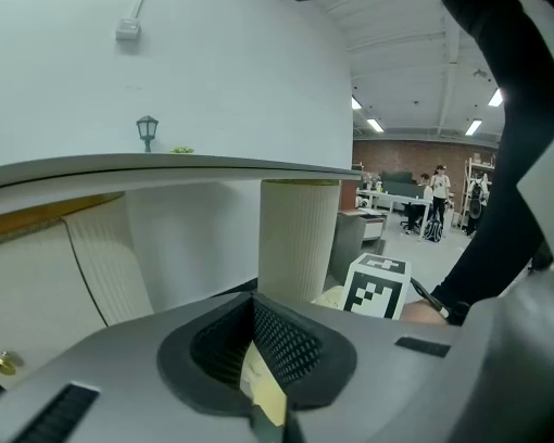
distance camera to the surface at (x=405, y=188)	2.606 meters.
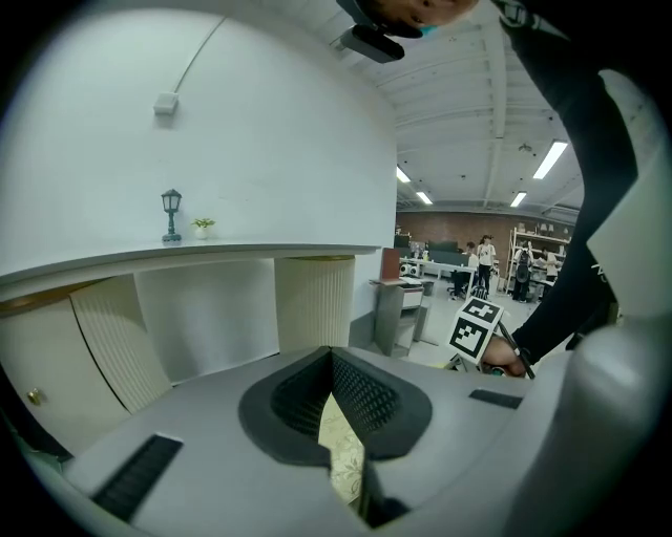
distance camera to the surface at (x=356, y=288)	1.291 meters.
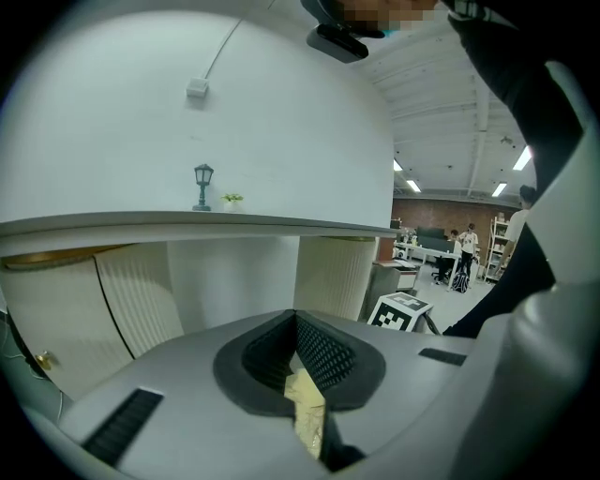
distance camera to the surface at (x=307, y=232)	0.204 meters.
